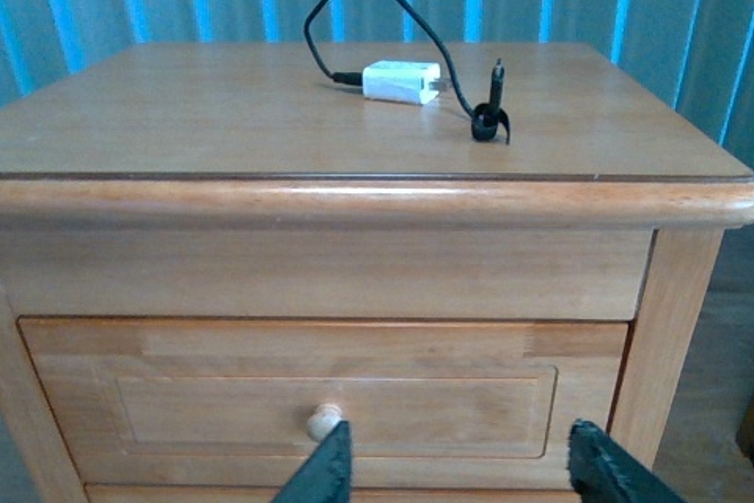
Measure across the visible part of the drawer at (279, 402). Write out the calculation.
Actual size ≈ 36.6 cm
Opposite edges: (50, 400), (609, 407)
Size in pixels = √((609 - 50)² + (407 - 400)²) = 559 px
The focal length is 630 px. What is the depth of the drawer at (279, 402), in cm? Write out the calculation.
Depth = focal length · actual size / size in pixels = 630 · 36.6 / 559 = 41.2 cm
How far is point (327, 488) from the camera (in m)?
0.08
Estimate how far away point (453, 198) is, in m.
0.32
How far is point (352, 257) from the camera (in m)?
0.34
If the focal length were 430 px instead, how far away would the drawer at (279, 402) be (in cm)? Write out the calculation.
Depth = focal length · actual size / size in pixels = 430 · 36.6 / 559 = 28.2 cm
